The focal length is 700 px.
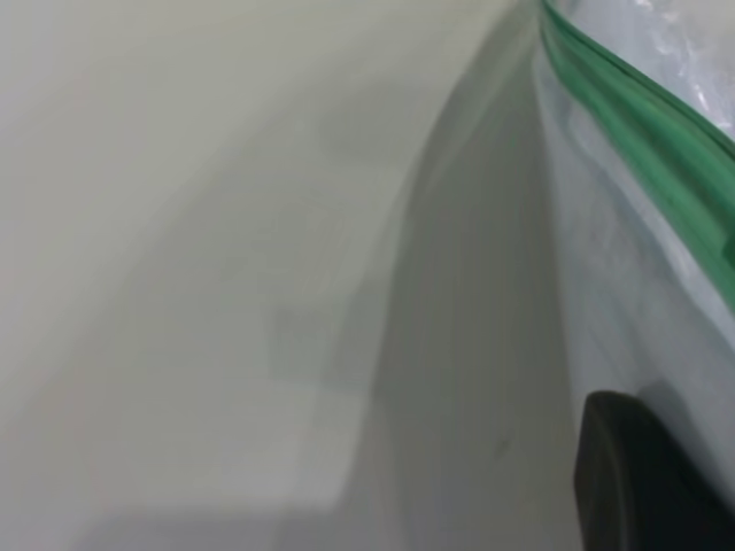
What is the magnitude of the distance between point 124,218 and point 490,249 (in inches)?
5.74

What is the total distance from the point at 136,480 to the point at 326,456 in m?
0.065

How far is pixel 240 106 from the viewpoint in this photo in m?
0.289

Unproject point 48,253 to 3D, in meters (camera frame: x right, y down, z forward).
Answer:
(-0.118, -0.011, 0.257)

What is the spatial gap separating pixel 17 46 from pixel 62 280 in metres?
0.101

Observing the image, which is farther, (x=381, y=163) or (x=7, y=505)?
(x=381, y=163)

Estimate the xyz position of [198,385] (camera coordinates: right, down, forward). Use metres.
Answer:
(-0.063, 0.036, 0.252)

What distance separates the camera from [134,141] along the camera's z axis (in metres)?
0.275

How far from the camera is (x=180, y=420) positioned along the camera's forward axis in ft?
0.816

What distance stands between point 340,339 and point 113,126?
0.121m

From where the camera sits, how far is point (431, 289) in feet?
0.930

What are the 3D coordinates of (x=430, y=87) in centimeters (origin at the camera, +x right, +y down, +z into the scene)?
(2.4, -8.7, 31.1)

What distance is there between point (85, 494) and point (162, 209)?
4.13 inches

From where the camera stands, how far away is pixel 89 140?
0.272 meters

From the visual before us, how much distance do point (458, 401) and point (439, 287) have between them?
0.152ft

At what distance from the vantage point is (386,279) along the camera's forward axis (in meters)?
0.280

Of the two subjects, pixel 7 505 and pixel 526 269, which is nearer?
pixel 7 505

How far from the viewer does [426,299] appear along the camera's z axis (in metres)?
0.282

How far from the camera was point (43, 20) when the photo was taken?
0.938 feet

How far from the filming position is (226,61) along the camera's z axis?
0.294 m
